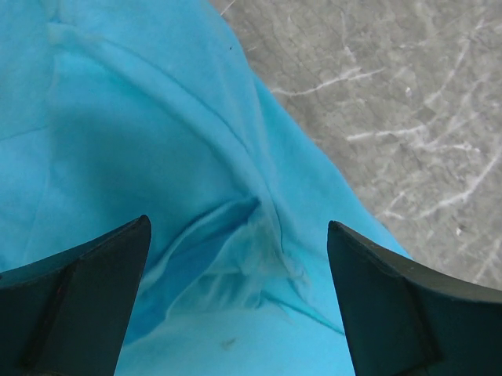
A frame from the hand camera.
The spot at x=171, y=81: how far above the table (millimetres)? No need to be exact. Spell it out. Twenty millimetres
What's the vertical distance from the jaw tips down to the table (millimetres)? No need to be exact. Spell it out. Fifty-four millimetres
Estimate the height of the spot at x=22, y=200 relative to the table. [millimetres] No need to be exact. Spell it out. Zero millimetres
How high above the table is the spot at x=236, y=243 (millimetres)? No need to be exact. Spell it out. Twenty-one millimetres
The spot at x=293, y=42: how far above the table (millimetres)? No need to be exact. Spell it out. Zero millimetres
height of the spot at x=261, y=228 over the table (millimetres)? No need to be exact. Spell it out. Twenty-two millimetres
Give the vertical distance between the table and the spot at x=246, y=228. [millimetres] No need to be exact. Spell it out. Twenty-three millimetres
